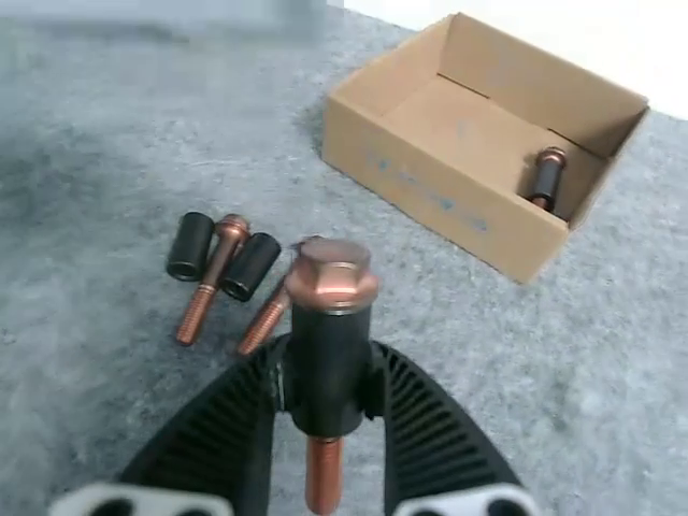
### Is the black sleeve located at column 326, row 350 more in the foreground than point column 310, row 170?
Yes.

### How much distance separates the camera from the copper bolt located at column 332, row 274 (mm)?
Somewhere near 98 millimetres.

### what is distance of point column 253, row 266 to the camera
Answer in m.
It's roughly 0.24 metres from the lens.

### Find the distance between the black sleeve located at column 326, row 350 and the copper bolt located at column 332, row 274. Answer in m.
Somewhere around 0.02 metres.

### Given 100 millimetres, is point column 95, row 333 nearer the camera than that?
No.

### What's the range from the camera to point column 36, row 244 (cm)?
Around 25 centimetres.

